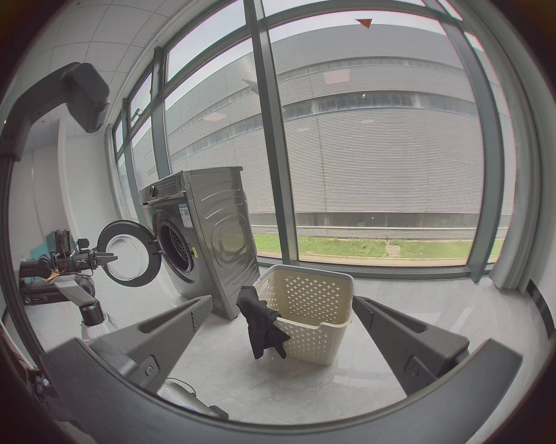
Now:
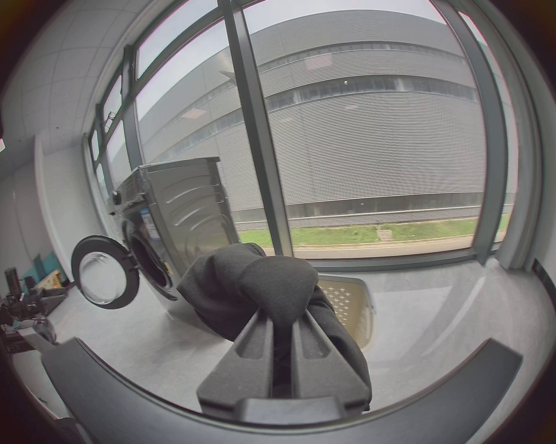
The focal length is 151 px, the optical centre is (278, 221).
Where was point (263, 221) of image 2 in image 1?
[273, 226]
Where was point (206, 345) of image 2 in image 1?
[214, 325]
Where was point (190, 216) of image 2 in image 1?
[217, 213]
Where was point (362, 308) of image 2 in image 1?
[347, 300]
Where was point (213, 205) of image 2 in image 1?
[233, 207]
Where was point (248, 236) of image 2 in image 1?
[257, 239]
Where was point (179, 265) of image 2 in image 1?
[205, 252]
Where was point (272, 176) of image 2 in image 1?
[285, 186]
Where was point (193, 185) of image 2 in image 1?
[221, 188]
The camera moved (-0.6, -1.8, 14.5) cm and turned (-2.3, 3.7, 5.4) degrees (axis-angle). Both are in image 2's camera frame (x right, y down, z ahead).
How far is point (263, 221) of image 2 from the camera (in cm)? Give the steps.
Same point in image 1: (273, 226)
Lens distortion: small
Without the rotation = (273, 226) rotated by (2.3, -3.7, -5.4) degrees = (263, 221)
Disparity in x = 263 - 263 = 0 px, too small to triangulate
Depth: about 102.6 cm
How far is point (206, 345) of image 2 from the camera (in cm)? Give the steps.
Same point in image 1: (214, 325)
Lens distortion: too large to triangulate
Depth: about 60.1 cm
